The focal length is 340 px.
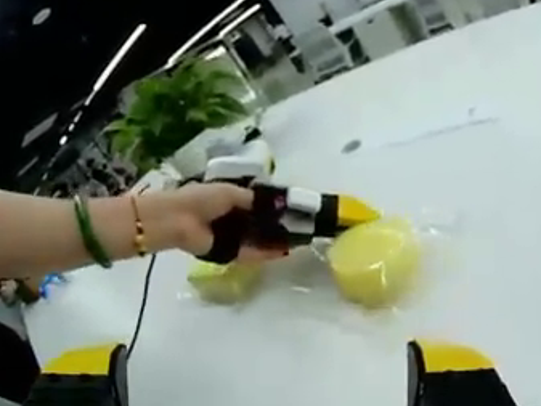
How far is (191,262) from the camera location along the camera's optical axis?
22.39 inches

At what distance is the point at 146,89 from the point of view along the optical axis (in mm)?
765

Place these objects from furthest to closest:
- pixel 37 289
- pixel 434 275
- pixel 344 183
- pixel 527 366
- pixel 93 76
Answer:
pixel 93 76 → pixel 37 289 → pixel 344 183 → pixel 434 275 → pixel 527 366

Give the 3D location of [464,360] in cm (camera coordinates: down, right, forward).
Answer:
(4.8, 6.0, 8.4)

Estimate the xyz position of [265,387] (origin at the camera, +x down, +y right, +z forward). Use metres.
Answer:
(0.162, -0.004, 0.266)

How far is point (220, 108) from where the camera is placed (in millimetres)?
845

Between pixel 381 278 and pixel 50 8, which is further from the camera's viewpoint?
pixel 50 8

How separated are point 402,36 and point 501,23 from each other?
2441mm

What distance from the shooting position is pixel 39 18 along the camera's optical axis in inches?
97.30

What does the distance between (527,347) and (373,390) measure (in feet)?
0.369

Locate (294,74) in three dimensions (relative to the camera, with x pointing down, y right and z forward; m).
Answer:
(-2.189, 0.415, 5.501)

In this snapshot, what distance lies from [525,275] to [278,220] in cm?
23.0

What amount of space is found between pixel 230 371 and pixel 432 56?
79.5cm

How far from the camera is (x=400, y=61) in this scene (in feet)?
2.733

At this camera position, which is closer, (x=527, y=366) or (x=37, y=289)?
(x=527, y=366)

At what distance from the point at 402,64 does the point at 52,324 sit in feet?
3.936

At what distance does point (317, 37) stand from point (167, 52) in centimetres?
312.7

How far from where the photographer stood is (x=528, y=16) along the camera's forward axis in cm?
56.3

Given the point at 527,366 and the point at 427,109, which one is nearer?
the point at 527,366

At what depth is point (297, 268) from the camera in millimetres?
384

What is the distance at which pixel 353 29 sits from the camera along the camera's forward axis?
2805 mm

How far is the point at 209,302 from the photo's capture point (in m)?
0.432

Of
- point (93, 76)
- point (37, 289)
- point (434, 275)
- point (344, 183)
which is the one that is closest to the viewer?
point (434, 275)
